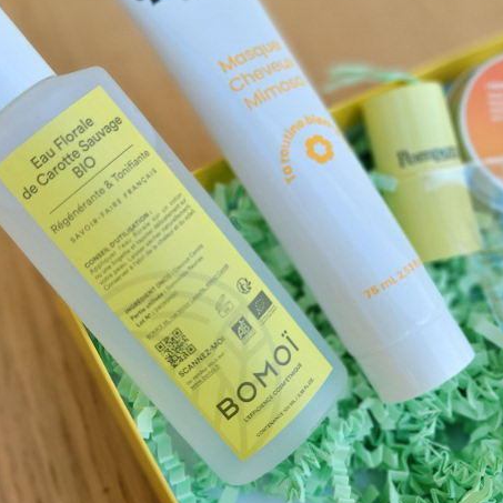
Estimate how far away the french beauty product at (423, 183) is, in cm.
22.6
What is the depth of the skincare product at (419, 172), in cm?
22.6
